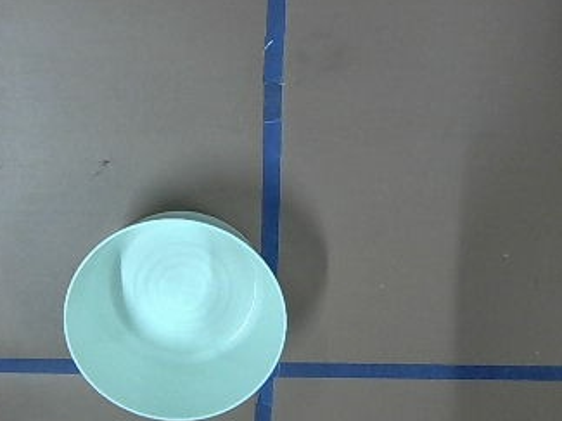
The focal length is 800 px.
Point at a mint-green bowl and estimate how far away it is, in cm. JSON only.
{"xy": [175, 319], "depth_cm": 47.2}
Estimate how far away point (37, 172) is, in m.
0.448
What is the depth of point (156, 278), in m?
0.464
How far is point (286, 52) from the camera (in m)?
0.431
